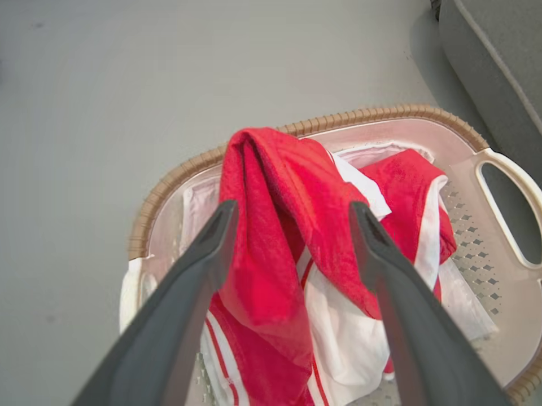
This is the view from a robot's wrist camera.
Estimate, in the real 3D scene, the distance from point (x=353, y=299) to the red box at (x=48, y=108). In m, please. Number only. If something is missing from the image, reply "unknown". unknown
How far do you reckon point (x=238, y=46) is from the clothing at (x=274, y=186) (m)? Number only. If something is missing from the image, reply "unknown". 0.332
